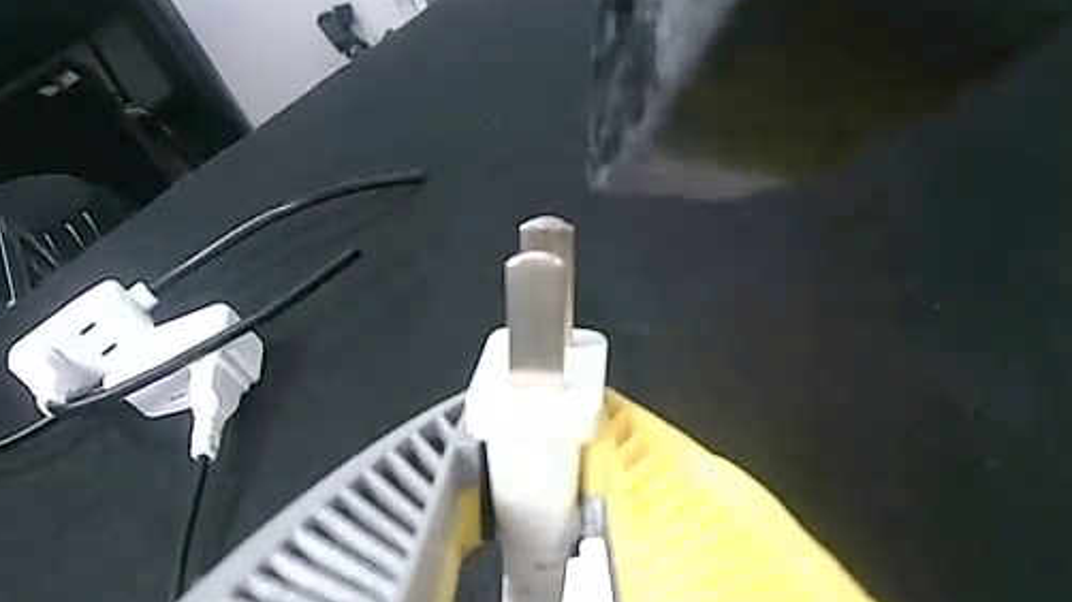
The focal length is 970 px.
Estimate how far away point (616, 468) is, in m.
0.108
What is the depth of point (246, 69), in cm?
152.1
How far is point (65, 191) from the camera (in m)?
0.887
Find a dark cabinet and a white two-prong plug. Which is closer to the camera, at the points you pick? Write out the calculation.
Dark cabinet: pixel (26, 16), depth ~ 126.8 cm
White two-prong plug: pixel (537, 389), depth ~ 11.3 cm
Depths: 11.3 < 126.8
Closer to the camera: white two-prong plug
